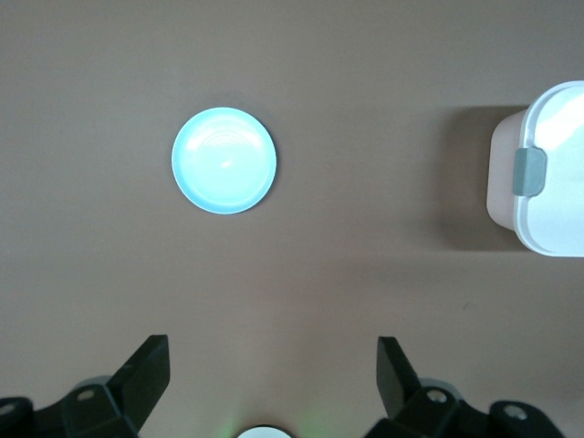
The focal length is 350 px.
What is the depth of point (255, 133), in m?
0.62
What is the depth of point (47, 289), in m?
0.69
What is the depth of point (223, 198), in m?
0.65
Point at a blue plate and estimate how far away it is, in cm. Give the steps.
Pixel: (224, 151)
Edge pixels: (224, 108), (224, 213)
Apparent span = 213 - 108 = 105 px
Actual span ≈ 18.5 cm
Distance from the camera = focal length · actual span / apparent span = 350 · 18.5 / 105 = 61.7 cm
